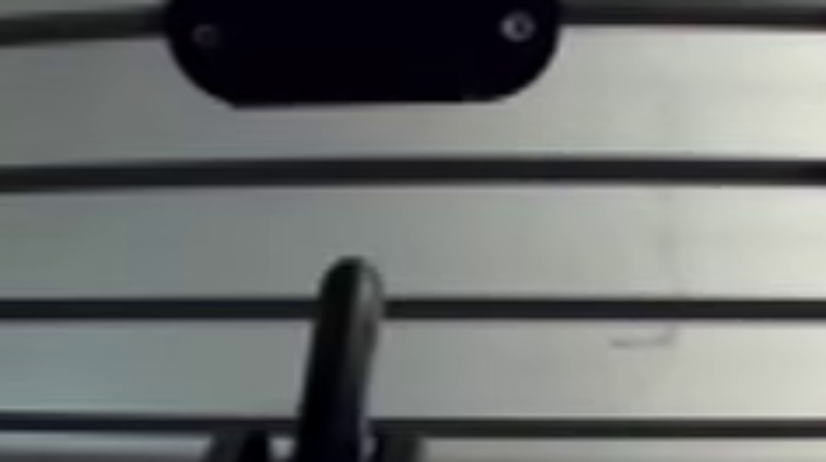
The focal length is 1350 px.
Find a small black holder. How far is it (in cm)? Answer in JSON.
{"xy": [316, 19], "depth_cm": 32.7}
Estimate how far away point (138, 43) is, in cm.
35.3
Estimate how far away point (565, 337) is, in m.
0.42
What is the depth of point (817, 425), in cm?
44.1
